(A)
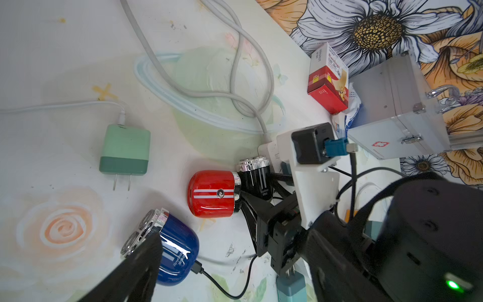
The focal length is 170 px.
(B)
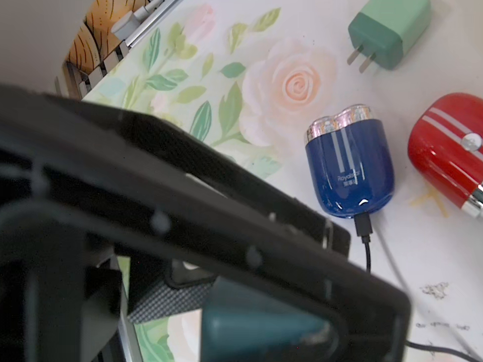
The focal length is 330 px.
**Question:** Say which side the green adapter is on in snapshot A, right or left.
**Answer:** left

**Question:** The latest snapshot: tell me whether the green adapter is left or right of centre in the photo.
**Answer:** right

